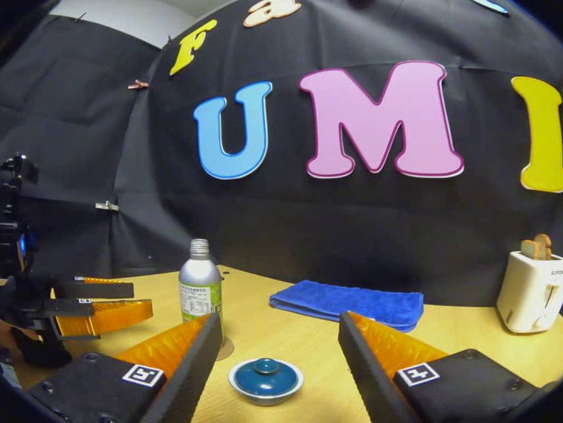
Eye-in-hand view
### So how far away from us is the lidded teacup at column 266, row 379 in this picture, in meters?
0.188 meters.

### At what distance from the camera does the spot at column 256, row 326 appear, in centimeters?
42.0 centimeters.

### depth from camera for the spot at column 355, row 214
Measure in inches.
21.7 inches.

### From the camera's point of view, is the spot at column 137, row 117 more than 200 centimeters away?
Nope.

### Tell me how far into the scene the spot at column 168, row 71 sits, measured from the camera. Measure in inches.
39.1 inches.

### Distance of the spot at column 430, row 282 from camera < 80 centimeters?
Yep.

